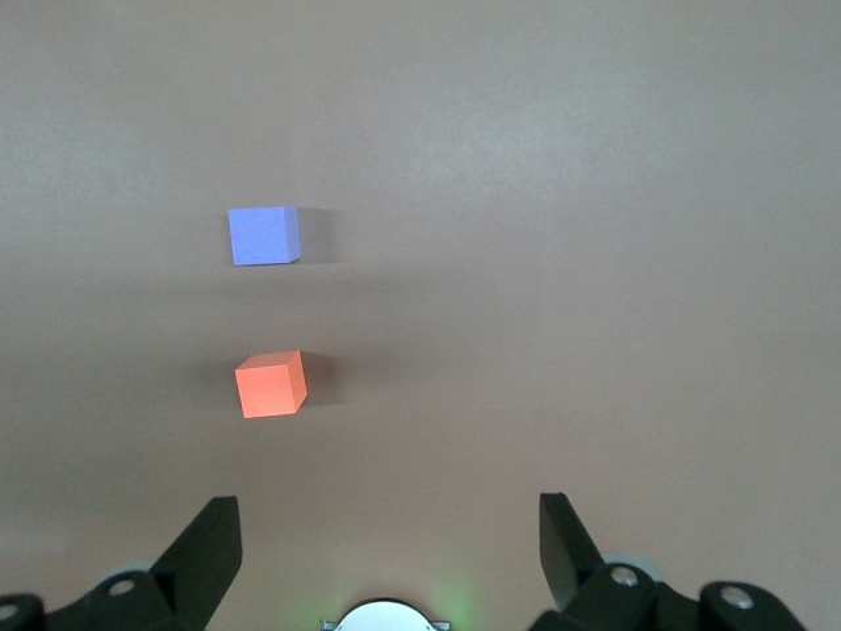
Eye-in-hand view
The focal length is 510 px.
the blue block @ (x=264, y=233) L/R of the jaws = left
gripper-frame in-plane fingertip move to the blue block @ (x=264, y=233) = 156 millimeters to the left, then 105 millimeters up
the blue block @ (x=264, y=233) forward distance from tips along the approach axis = 398 millimeters
